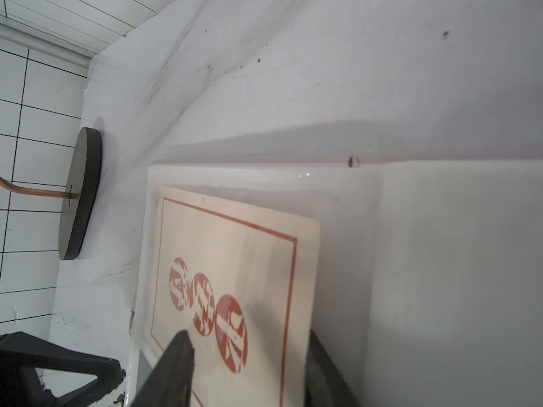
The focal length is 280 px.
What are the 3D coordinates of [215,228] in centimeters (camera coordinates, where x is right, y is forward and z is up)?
(-2.9, 13.7, -1.1)

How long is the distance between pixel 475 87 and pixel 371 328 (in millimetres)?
73

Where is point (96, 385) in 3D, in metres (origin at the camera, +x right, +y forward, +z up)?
(-0.116, 0.178, -0.112)

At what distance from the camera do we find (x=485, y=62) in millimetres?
82

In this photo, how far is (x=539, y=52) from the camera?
75 mm

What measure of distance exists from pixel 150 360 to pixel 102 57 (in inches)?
18.23

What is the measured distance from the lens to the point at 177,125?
0.703 ft

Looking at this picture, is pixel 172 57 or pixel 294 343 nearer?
pixel 294 343

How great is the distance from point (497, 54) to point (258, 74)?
3.96 inches

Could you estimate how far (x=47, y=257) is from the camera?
57.0 centimetres

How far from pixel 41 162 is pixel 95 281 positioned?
0.358 metres

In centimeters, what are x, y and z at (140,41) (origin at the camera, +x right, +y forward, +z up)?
(-15.4, 30.1, 17.7)

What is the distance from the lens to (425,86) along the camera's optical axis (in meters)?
0.091

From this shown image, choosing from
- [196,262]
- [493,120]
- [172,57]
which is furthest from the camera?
[172,57]

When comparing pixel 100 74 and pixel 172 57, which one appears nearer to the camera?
pixel 172 57

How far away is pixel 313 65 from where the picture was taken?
122mm

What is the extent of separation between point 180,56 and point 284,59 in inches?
5.10

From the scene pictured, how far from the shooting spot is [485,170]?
0.077 m

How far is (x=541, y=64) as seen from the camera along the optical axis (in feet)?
0.243

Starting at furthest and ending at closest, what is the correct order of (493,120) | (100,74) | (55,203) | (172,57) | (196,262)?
(55,203) → (100,74) → (172,57) → (196,262) → (493,120)

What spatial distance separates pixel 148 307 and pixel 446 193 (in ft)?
0.631

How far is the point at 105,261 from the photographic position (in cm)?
31.6
